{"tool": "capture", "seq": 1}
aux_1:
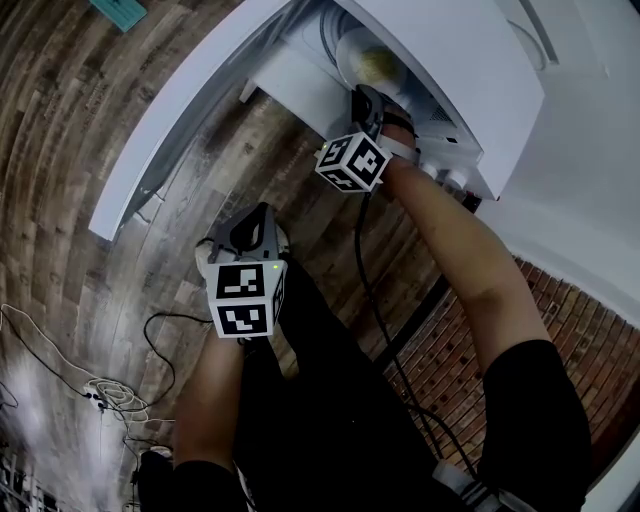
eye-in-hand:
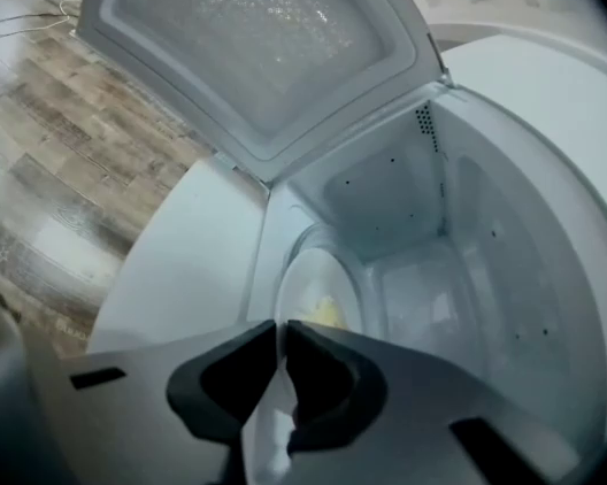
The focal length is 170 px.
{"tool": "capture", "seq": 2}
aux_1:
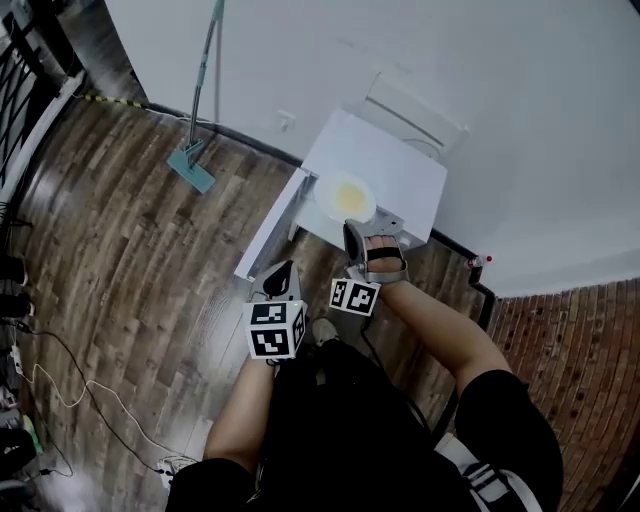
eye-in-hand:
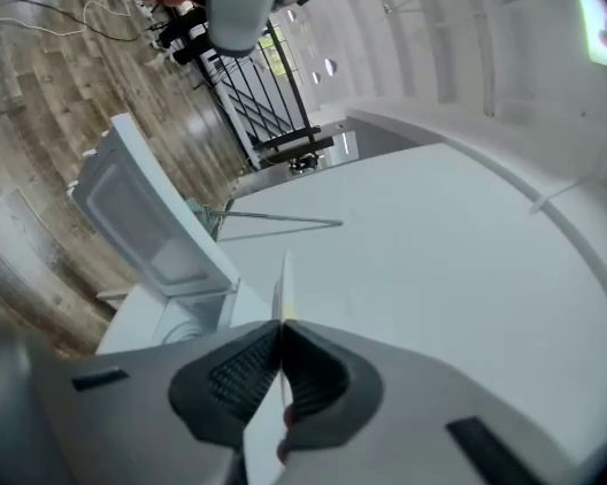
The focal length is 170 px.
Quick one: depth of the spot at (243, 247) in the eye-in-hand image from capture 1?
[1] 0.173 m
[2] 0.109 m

1

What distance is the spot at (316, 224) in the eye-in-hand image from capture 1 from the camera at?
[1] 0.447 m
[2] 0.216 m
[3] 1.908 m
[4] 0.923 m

2

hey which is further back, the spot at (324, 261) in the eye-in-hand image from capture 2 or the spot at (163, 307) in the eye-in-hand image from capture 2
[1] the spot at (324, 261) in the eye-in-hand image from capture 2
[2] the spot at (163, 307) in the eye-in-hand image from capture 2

1

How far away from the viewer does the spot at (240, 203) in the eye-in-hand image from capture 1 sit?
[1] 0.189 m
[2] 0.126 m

1

